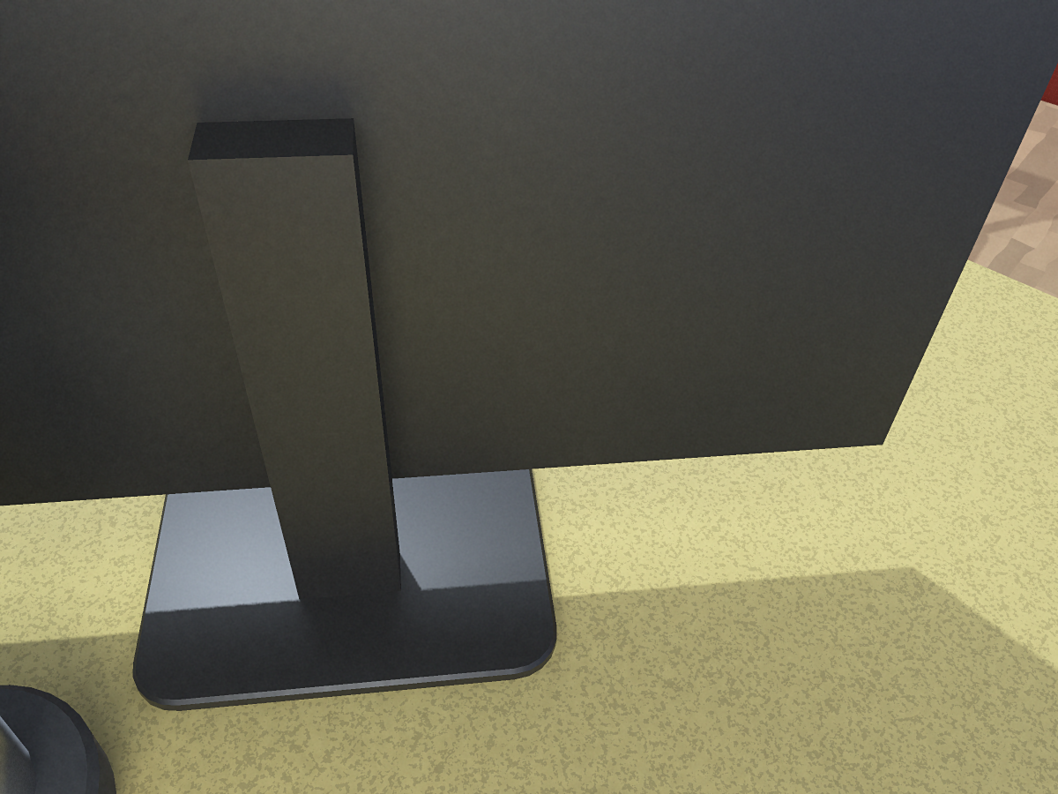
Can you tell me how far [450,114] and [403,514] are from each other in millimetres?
273

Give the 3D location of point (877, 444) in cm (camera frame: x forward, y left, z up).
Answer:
(51.4, -19.2, -2.6)

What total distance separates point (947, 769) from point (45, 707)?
0.435 metres

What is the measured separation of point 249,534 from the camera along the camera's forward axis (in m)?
0.535

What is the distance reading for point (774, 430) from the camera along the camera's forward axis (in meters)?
0.495

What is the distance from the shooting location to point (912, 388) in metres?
0.655

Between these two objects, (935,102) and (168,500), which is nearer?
(935,102)

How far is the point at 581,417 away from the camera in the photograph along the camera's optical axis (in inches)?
18.47

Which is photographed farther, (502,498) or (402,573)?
(502,498)

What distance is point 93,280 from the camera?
376 mm

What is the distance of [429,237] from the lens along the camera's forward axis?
14.99 inches

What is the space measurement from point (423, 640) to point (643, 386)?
0.580ft

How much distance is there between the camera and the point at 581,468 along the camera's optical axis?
0.592 m

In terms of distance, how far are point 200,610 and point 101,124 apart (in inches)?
10.69

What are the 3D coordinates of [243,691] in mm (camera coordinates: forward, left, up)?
(468, 143, -148)

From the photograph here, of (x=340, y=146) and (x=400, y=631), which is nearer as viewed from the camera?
(x=340, y=146)

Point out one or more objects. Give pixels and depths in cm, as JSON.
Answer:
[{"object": "monitor", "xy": [460, 285], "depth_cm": 40.0}]

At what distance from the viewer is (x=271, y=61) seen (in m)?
0.321
